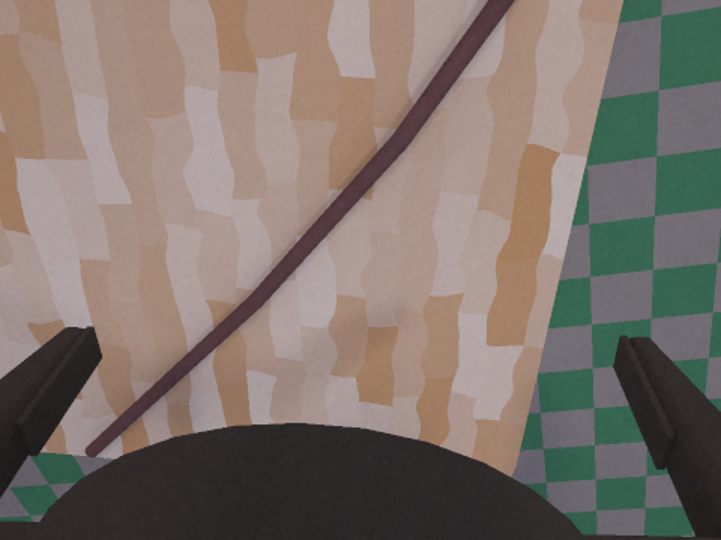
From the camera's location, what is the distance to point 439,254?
184 millimetres

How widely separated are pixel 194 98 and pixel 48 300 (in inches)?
3.45

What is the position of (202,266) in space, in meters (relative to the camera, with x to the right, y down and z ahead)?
(-0.047, -0.001, 0.196)

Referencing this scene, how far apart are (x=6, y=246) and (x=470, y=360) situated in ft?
0.478

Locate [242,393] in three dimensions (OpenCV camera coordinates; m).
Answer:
(-0.040, 0.042, 0.222)

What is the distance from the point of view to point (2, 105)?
0.576 feet

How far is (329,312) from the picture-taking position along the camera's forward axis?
20.0 cm

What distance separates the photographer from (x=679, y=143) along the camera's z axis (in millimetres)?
160

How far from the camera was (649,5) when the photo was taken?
0.475ft

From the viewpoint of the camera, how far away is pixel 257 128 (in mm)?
171

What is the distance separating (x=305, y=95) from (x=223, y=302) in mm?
72

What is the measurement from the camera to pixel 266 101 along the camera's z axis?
0.166 metres

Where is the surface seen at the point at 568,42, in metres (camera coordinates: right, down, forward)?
(0.049, -0.054, 0.150)

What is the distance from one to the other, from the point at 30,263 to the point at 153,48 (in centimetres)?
8.2

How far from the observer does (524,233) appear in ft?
0.583

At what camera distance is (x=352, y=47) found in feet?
0.514
